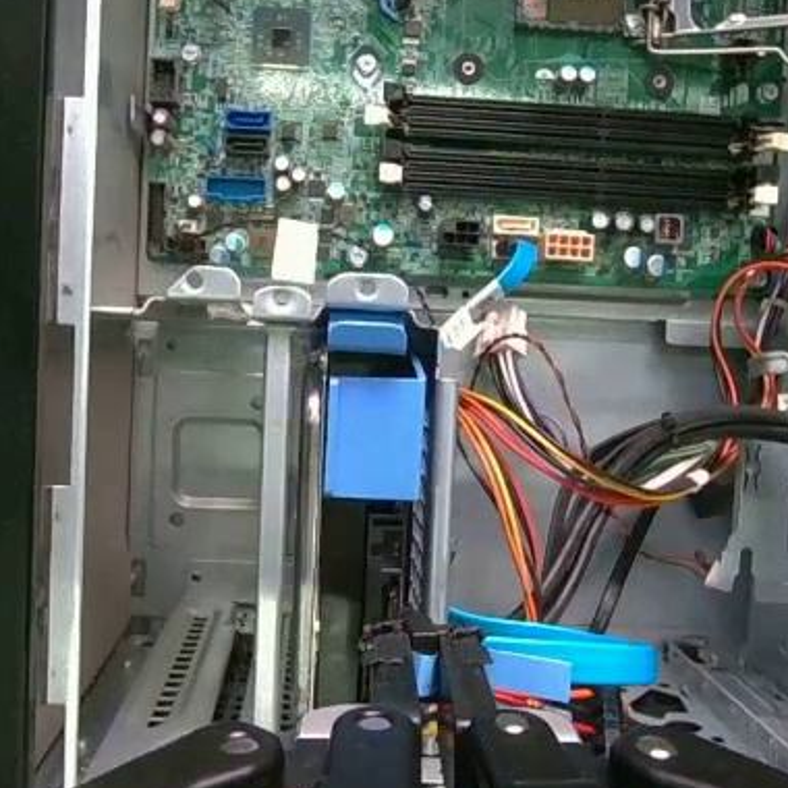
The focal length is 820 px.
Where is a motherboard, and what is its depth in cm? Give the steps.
Location: (407, 63)
Edges: (151, 59), (783, 76)
Size in pixels = sqrt((783 - 151)^2 + (76 - 59)^2) = 632 px
True size: about 24.4 cm
Depth = focal length * true size / size in pixels = 820 * 24.4 / 632 = 31.7 cm
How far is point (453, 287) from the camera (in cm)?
32.2
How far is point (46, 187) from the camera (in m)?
0.15
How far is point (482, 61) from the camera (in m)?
0.32
